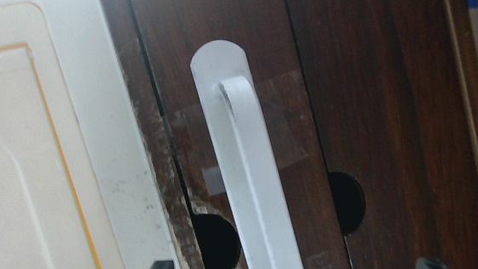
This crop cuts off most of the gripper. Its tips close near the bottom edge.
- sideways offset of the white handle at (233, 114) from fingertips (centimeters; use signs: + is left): +2.7
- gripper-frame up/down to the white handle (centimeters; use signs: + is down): -5.5
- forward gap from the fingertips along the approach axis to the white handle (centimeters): 3.8
